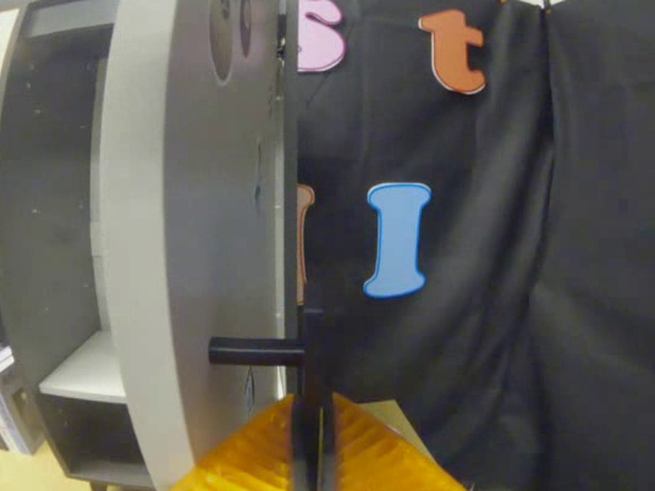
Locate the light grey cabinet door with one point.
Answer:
(190, 191)

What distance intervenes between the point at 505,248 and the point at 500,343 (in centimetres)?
32.2

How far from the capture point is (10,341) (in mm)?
378

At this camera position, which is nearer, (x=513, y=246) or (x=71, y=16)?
(x=71, y=16)

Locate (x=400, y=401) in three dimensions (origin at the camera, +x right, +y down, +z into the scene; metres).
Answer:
(0.200, 0.484, 1.001)

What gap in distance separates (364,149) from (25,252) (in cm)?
70.2

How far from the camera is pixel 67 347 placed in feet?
1.728

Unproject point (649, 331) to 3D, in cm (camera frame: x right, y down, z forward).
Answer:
(73.6, 22.4, 67.5)

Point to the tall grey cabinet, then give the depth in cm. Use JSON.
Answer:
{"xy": [43, 218], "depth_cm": 47.8}

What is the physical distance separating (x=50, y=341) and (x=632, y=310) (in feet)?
3.786

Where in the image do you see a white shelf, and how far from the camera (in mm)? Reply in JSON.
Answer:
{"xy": [89, 371], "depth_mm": 493}

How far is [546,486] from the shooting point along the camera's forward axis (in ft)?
2.696

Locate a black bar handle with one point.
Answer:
[254, 353]

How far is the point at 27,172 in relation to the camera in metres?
0.426

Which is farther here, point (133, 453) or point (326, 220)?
point (326, 220)

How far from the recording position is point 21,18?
327mm

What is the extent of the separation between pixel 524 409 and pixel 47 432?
1.181 m

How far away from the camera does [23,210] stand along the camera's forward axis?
42.8 centimetres

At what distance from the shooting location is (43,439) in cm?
63.5

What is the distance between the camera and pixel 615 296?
78.1cm

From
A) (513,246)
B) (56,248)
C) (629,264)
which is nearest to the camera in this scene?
(56,248)
